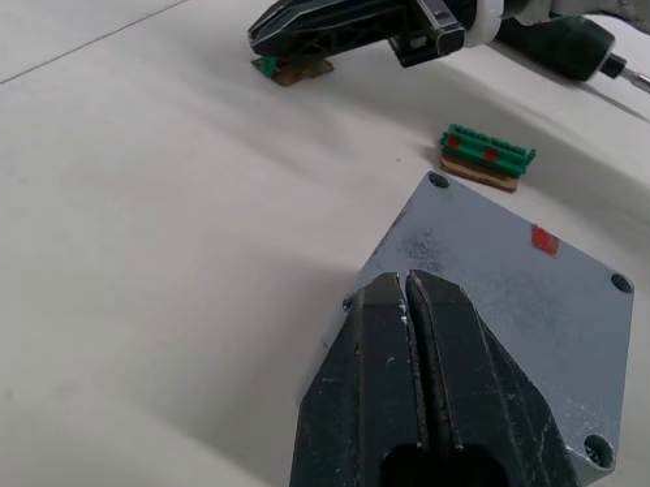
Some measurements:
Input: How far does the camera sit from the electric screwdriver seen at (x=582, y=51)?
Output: Approximately 345 millimetres.
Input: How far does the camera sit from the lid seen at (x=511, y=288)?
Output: Approximately 144 millimetres.
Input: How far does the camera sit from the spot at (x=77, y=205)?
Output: Approximately 193 millimetres.
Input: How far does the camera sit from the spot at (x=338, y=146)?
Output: Approximately 249 millimetres.
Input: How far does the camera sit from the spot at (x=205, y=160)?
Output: Approximately 223 millimetres.
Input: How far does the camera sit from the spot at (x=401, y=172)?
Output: Approximately 250 millimetres.
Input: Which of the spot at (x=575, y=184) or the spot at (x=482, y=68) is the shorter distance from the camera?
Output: That's the spot at (x=575, y=184).
